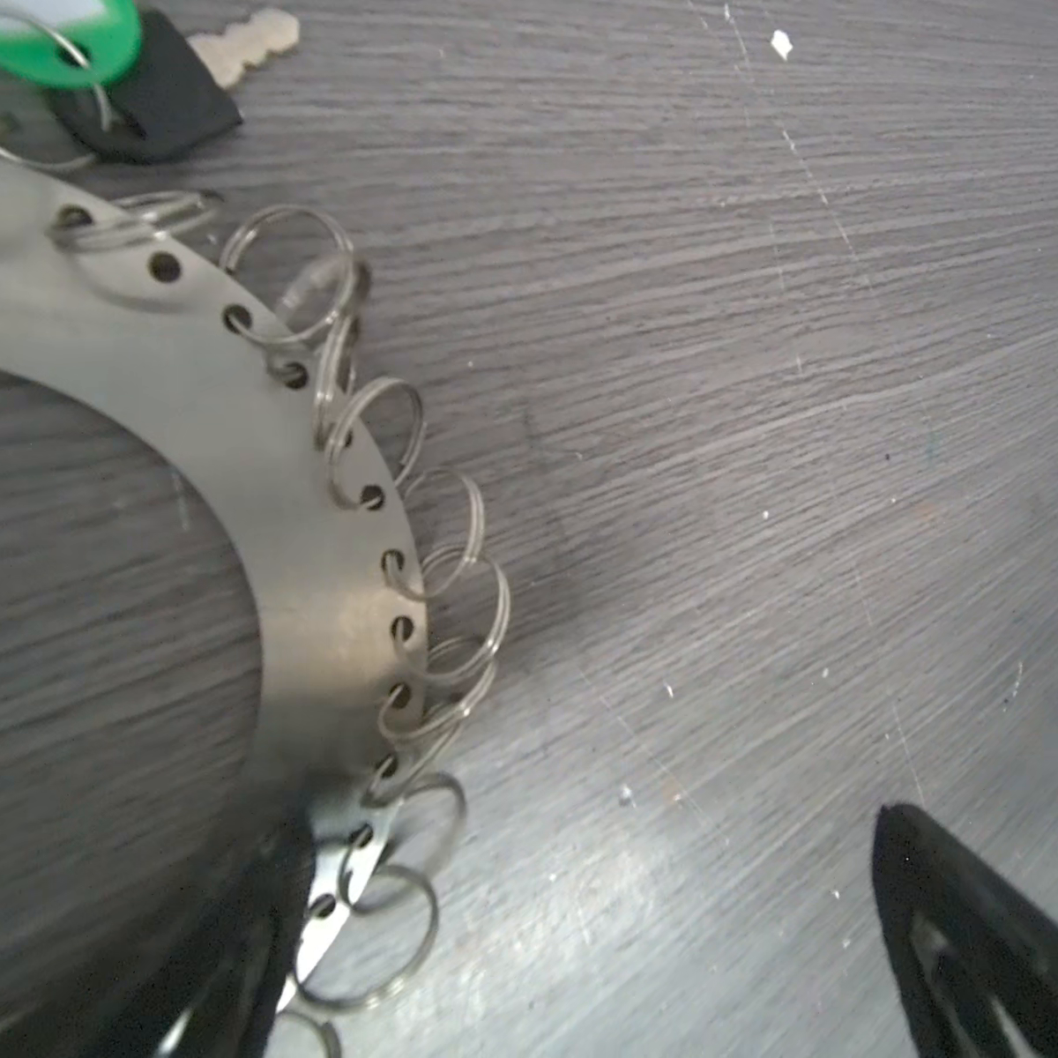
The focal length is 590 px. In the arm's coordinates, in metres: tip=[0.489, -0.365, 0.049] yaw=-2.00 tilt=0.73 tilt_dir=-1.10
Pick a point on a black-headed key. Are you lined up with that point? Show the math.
Black-headed key: at (159, 93)
Spot straight below the gripper: (509, 786)
Gap right in the picture ≈ -0.062 m
Gap up in the picture ≈ 0.111 m
Picture right, in the arm's axes = (cos(yaw), sin(yaw)) = (cos(-2.00), sin(-2.00)) = (-0.416, -0.909)
Picture up, in the arm's axes = (-sin(yaw), cos(yaw)) = (0.909, -0.416)
Move = gap right × picture right + gap up × picture up = -0.062 × (-0.416, -0.909) + 0.111 × (0.909, -0.416) = (0.127, 0.010) m
Goal = tip + move = (0.489, -0.365) + (0.127, 0.010) = (0.616, -0.355) m
Length of the move = √(0.127² + 0.010²) = 0.127 m
Lined up (within 0.02 m)? 0.127 ≥ 0.02, so no
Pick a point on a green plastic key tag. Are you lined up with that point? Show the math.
Green plastic key tag: at (85, 40)
Spot straight below the gripper: (509, 786)
Gap right in the picture ≈ -0.070 m
Gap up in the picture ≈ 0.113 m
Picture right, in the arm's axes = (cos(yaw), sin(yaw)) = (cos(-2.00), sin(-2.00)) = (-0.416, -0.909)
Picture up, in the arm's axes = (-sin(yaw), cos(yaw)) = (0.909, -0.416)
Move = gap right × picture right + gap up × picture up = -0.070 × (-0.416, -0.909) + 0.113 × (0.909, -0.416) = (0.132, 0.017) m
Goal = tip + move = (0.489, -0.365) + (0.132, 0.017) = (0.621, -0.348) m
Length of the move = √(0.132² + 0.017²) = 0.133 m
Lined up (within 0.02 m)? 0.133 ≥ 0.02, so no
